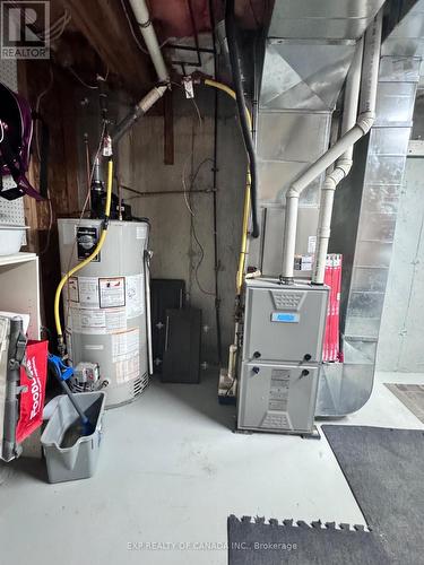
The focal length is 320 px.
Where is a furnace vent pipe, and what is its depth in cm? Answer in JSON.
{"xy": [336, 147], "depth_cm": 133.3}
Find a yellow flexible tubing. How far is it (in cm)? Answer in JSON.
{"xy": [245, 193], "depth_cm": 155.5}
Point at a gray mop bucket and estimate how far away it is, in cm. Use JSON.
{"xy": [84, 444], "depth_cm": 116.7}
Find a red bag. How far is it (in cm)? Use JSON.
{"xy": [32, 389], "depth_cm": 104.2}
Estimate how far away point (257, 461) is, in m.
1.322
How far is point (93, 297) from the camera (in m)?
1.492
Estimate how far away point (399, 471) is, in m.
1.308
